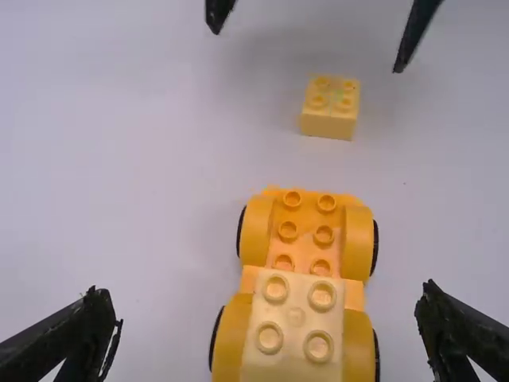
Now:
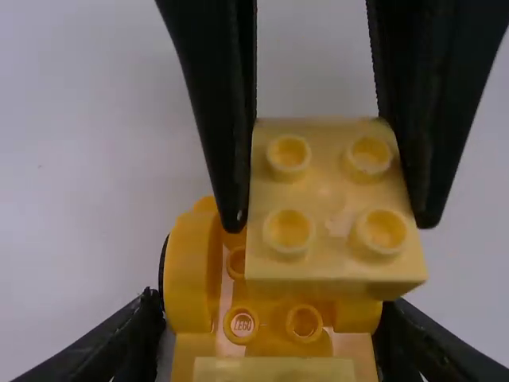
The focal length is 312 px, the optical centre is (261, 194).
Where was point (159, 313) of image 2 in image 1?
on the gripper
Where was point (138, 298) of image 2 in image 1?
on the gripper
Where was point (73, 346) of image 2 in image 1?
on the gripper
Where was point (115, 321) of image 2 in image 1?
on the gripper
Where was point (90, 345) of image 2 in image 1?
on the gripper
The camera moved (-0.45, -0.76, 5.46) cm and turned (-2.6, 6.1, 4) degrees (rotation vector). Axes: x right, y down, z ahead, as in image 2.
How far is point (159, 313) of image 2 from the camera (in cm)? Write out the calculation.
Match in image 1: it moves with the camera, so can't triangulate
Estimated depth ≈ 9.4 cm
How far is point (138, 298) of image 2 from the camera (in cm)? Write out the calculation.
Match in image 1: it moves with the camera, so can't triangulate
Estimated depth ≈ 8.3 cm
